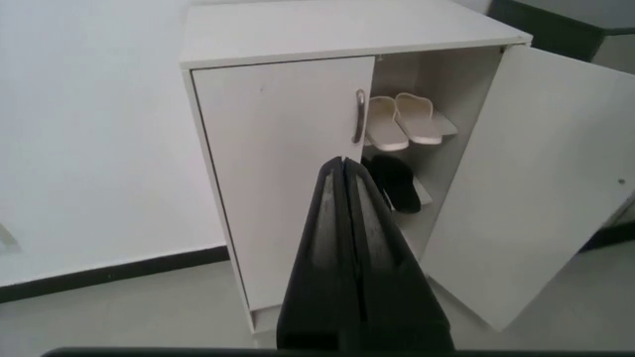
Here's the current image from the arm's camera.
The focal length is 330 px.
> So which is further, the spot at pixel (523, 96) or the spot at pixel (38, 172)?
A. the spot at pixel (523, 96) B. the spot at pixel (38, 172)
B
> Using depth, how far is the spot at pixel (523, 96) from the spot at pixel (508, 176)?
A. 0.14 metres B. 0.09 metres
A
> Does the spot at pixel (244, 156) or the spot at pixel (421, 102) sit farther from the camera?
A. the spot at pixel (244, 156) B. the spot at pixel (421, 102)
B
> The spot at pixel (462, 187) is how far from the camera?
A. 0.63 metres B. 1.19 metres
A
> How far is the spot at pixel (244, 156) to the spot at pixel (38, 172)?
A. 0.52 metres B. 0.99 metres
A
